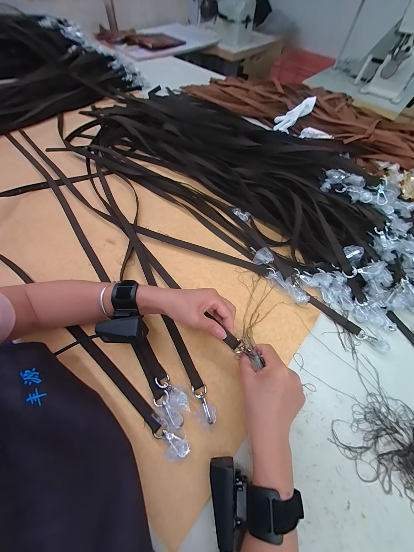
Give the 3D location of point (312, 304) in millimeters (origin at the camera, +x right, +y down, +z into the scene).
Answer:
(208, 55, 397)

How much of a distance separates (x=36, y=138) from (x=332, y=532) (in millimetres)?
1176

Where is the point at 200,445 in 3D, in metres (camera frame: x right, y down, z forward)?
(-0.010, 0.233, 0.278)

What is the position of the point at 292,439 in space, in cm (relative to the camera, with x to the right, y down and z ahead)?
(12.2, 23.3, 28.7)

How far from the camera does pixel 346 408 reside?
1.025 feet

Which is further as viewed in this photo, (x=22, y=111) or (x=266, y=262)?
(x=22, y=111)

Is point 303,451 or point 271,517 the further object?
point 303,451

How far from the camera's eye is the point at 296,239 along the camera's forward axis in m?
0.45

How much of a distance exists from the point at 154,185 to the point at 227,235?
250 mm

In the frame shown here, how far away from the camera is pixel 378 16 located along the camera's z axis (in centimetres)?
103.6

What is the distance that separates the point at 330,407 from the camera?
31.2 centimetres

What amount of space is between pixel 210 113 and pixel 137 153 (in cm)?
24.7

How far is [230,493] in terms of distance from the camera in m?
0.23

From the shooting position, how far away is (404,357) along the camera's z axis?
0.36 meters

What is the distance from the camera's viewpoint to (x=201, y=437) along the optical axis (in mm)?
282

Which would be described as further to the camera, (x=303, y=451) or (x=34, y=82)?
(x=34, y=82)

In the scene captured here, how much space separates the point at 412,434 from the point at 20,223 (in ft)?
2.72

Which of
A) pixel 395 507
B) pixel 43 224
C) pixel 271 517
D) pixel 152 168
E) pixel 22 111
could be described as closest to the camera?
pixel 271 517

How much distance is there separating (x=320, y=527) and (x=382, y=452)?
130 mm

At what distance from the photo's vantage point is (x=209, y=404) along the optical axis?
0.29 meters

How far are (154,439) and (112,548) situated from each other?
104 mm

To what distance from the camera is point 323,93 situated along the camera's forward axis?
2.447 ft

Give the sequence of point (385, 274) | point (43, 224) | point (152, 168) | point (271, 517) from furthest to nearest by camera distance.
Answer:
point (152, 168) > point (43, 224) > point (385, 274) > point (271, 517)
